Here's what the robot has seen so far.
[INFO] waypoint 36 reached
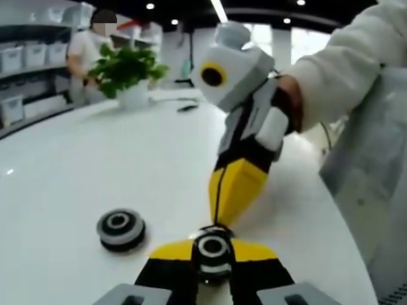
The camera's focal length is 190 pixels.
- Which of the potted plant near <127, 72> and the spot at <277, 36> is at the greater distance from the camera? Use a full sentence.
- Seen from the camera, of the potted plant near <127, 72> and the spot at <277, 36> the further one is the spot at <277, 36>.
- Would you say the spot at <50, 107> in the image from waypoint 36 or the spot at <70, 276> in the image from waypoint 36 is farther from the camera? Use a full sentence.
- Of the spot at <50, 107> in the image from waypoint 36 and the spot at <70, 276> in the image from waypoint 36, the one farther from the camera is the spot at <50, 107> in the image from waypoint 36.
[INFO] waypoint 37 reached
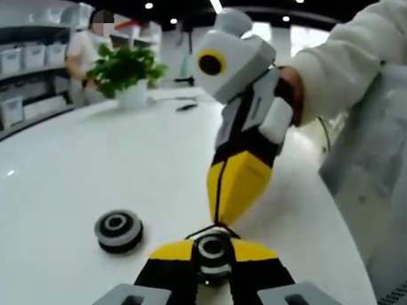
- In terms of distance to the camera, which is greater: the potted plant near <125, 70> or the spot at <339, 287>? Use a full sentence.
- Comparing how far the potted plant near <125, 70> and the spot at <339, 287> are from the camera, the farther is the potted plant near <125, 70>.
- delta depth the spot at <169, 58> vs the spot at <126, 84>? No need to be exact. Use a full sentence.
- Along the optical axis, the spot at <169, 58> is offset behind the spot at <126, 84> by 410 centimeters.
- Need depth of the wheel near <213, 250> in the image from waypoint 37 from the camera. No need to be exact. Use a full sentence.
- The distance from the camera to the wheel near <213, 250> in the image from waypoint 37 is 11 centimeters.
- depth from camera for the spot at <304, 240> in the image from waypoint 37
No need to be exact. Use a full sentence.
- From the lens, the spot at <304, 240> in the image from waypoint 37 is about 14 centimeters away.
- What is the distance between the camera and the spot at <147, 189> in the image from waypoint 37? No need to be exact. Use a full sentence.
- The spot at <147, 189> in the image from waypoint 37 lies at roughly 22 centimeters from the camera.
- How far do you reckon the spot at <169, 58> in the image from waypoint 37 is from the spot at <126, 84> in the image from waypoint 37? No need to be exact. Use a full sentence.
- As the crow flies, the spot at <169, 58> in the image from waypoint 37 to the spot at <126, 84> in the image from waypoint 37 is 477 centimeters.
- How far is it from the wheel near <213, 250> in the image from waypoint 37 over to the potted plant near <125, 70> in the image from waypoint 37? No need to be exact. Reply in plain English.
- Straight-line distance, the wheel near <213, 250> in the image from waypoint 37 to the potted plant near <125, 70> in the image from waypoint 37: 76 centimeters.
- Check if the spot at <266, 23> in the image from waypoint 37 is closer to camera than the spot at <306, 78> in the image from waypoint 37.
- no
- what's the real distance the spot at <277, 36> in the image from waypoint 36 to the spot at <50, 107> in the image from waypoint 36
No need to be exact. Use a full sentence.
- Going straight from the spot at <277, 36> in the image from waypoint 36 to the spot at <50, 107> in the image from waypoint 36 covers 548 centimeters.
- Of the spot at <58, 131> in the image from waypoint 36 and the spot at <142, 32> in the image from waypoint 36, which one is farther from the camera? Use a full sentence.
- Ranking the spot at <142, 32> in the image from waypoint 36 and the spot at <58, 131> in the image from waypoint 36 by depth, the farther comes out as the spot at <142, 32> in the image from waypoint 36.
